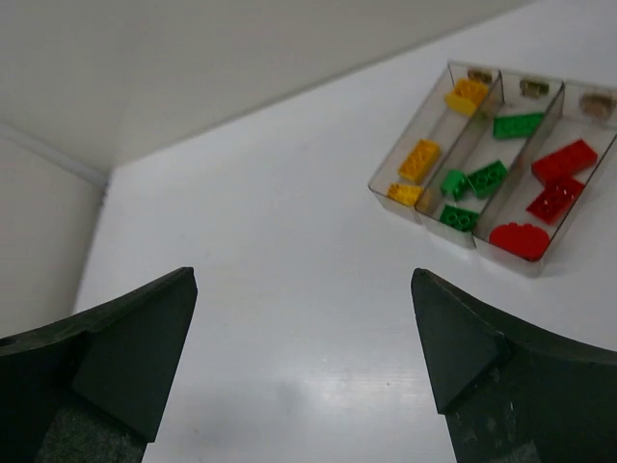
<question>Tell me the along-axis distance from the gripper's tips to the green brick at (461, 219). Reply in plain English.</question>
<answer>239 mm or so.</answer>
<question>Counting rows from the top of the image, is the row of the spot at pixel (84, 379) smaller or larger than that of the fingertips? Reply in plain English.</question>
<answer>The row number is larger for the spot at pixel (84, 379).</answer>
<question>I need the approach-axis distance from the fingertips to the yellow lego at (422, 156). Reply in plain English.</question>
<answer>352 mm along the approach axis.</answer>
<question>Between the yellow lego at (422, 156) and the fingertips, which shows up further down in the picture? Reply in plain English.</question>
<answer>The fingertips are further down in the picture.</answer>
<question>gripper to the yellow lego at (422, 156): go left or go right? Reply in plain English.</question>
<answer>Hmm, right.</answer>
